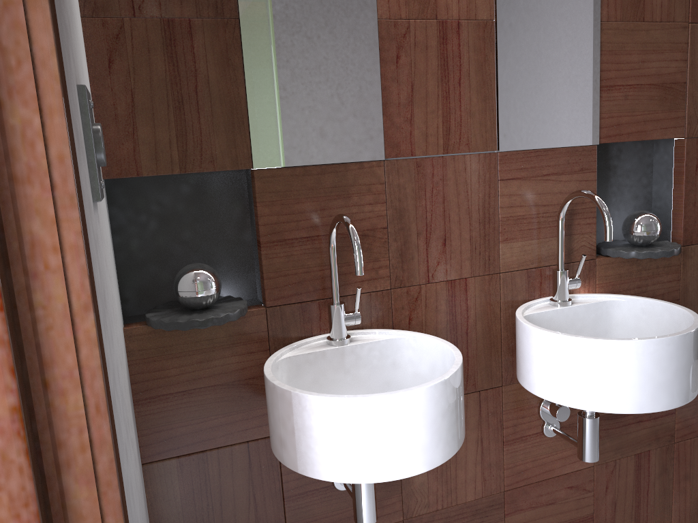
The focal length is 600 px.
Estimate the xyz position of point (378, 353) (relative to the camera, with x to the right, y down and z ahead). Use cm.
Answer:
(7, 22, 142)

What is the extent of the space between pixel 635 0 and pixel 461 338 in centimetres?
102

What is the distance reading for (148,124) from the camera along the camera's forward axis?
4.12ft

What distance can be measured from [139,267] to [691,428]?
1750 millimetres

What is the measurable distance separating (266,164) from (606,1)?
3.32 feet

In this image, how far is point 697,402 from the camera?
75.9 inches

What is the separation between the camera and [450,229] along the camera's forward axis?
5.03ft

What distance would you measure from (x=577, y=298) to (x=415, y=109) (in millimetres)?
696

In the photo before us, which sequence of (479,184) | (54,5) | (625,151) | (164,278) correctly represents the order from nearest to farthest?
1. (54,5)
2. (164,278)
3. (479,184)
4. (625,151)

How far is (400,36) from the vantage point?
141 cm

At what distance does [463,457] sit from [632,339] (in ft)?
1.96

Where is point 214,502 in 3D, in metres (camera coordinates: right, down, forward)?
(-0.32, 0.57, 1.43)

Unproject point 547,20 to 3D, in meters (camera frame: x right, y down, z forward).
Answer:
(0.50, -0.61, 1.53)

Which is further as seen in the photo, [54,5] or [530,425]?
[530,425]

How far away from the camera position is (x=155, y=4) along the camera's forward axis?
1.23 m

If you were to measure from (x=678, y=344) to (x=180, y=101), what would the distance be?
1.18 metres

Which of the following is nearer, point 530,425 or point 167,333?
point 167,333

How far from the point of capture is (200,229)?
1437 mm

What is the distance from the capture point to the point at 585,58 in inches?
62.5

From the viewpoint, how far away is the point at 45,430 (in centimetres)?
65

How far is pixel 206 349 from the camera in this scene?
1367 millimetres

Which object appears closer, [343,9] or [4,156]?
[4,156]

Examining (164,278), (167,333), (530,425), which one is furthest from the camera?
(530,425)
